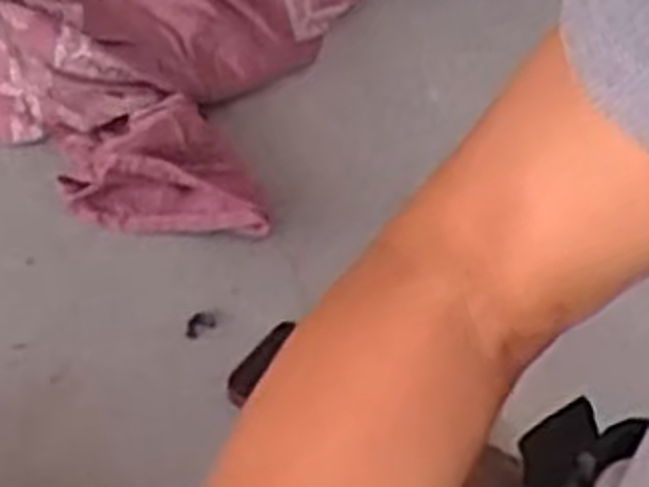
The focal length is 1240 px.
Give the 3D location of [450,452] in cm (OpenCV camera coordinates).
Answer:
(3.7, 6.2, 38.3)

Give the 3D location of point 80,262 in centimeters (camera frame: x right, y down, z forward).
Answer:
(-18.7, 1.5, 93.3)

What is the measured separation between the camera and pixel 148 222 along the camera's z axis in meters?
0.956

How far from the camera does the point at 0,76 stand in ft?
3.251

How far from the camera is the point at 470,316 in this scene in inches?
15.12

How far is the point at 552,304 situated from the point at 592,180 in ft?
0.208

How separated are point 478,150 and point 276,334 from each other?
20.62 inches

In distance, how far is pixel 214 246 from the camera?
951 mm

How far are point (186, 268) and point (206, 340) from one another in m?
0.073

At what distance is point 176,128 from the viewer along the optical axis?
37.92 inches

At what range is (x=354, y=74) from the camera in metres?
1.113

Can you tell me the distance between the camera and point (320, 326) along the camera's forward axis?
1.276 feet

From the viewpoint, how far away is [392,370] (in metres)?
0.372

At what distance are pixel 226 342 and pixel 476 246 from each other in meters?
0.534

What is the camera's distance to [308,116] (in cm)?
105.7

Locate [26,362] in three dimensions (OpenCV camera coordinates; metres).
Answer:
(-0.210, 0.084, 0.862)
